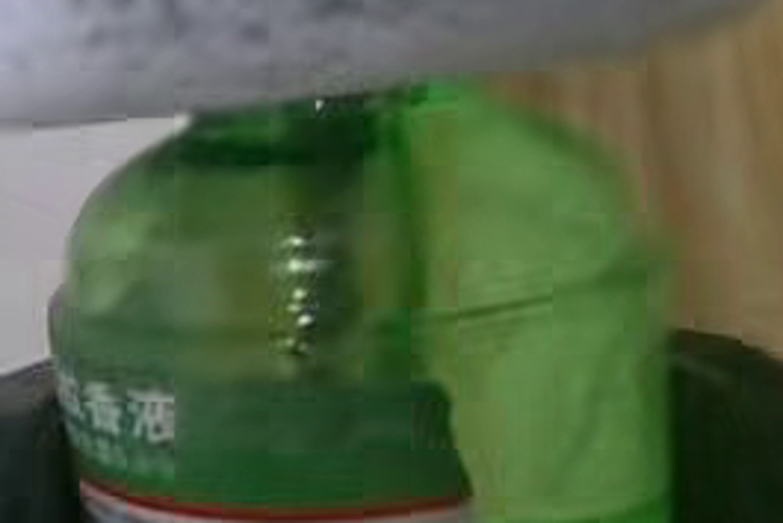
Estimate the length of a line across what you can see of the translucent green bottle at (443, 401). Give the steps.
Actual size: about 3.8 cm
Opposite edges: (75, 442), (663, 377)
Size in the image = sqrt((663 - 75)^2 + (442 - 377)^2) = 592 px
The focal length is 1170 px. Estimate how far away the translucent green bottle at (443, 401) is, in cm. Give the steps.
Depth = focal length * actual size / size in the image = 1170 * 3.8 / 592 = 7.5 cm
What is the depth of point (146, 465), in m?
0.07
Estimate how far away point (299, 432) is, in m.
0.07
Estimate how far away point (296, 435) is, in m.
0.07
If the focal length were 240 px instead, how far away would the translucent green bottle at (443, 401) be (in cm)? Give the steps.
Depth = focal length * actual size / size in the image = 240 * 3.8 / 592 = 1.5 cm
